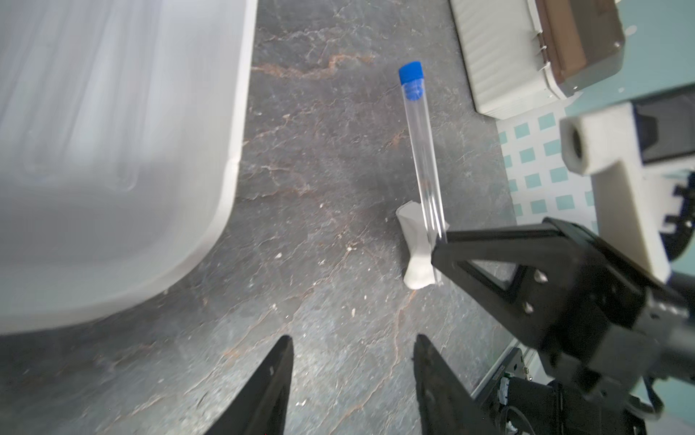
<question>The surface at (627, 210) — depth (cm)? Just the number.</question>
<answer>13.2</answer>
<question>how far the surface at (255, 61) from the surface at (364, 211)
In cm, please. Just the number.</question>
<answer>15.9</answer>
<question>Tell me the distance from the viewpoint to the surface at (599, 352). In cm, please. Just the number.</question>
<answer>12.2</answer>
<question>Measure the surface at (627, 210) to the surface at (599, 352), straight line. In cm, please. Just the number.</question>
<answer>7.2</answer>
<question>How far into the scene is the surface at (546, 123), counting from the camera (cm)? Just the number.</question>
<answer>56.6</answer>
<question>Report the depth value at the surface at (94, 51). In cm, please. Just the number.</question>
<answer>13.5</answer>
